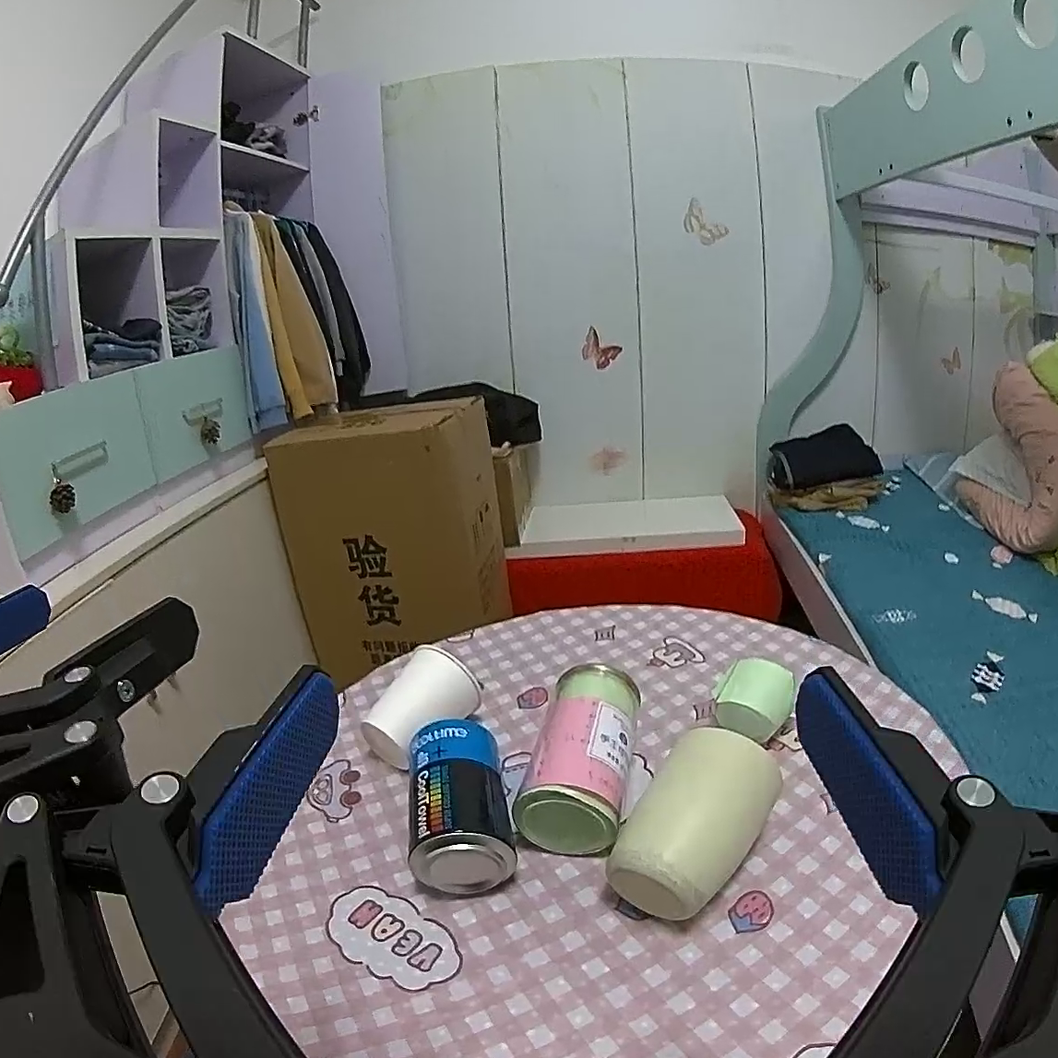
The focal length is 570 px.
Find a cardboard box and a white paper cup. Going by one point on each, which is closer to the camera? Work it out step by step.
Cardboard box: at (515, 458), depth ≈ 160.8 cm
White paper cup: at (433, 687), depth ≈ 42.6 cm
Depths: 42.6 < 160.8
Answer: white paper cup
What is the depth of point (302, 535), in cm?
117.4
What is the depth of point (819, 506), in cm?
149.0
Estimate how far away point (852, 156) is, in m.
1.225
